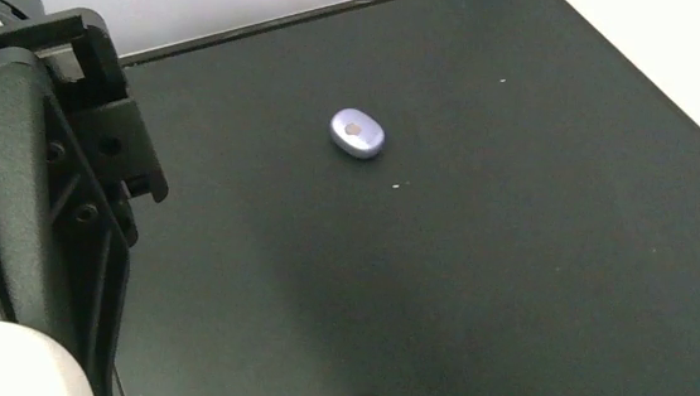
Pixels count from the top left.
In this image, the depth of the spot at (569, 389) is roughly 47.5 centimetres.
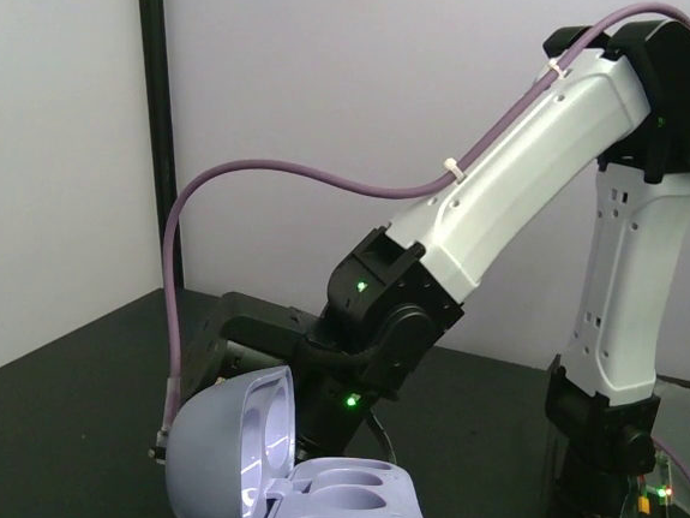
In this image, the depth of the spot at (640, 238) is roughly 38.2 centimetres.
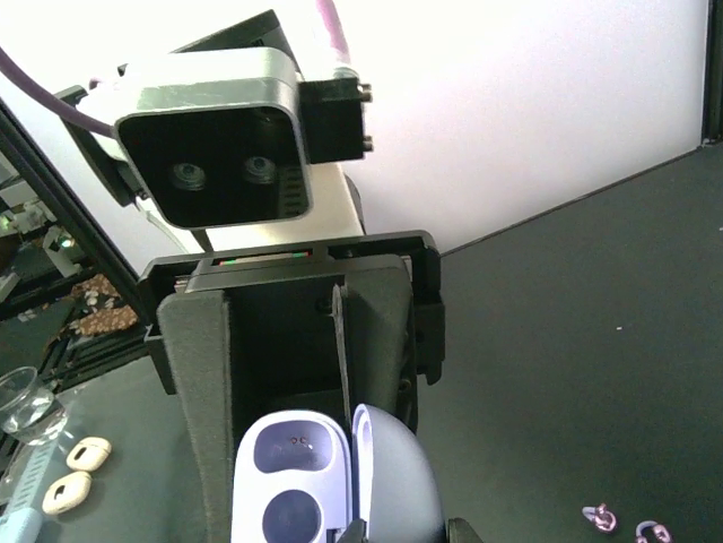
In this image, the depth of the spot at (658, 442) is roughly 43.2 centimetres.
